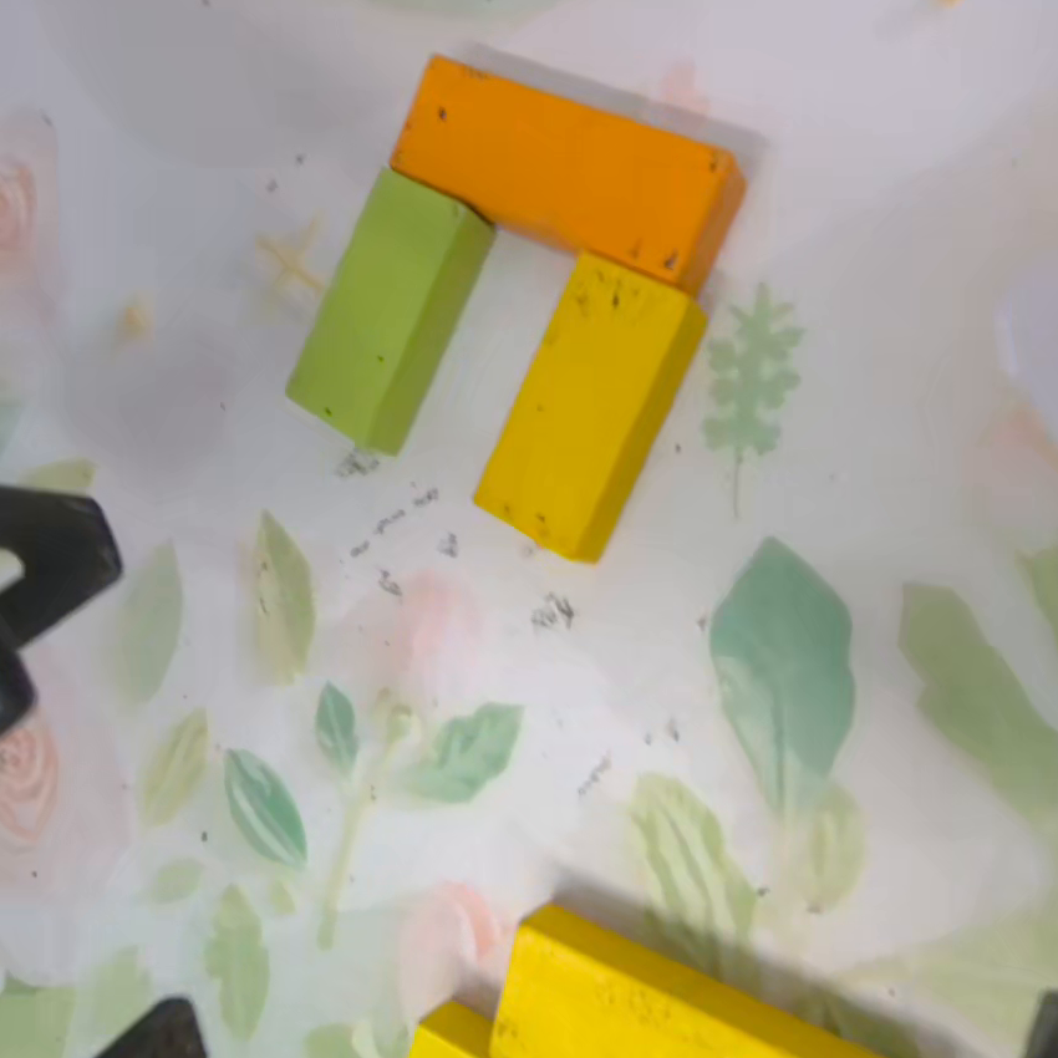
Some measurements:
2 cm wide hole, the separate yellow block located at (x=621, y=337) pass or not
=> no
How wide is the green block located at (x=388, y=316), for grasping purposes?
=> 3.5 cm
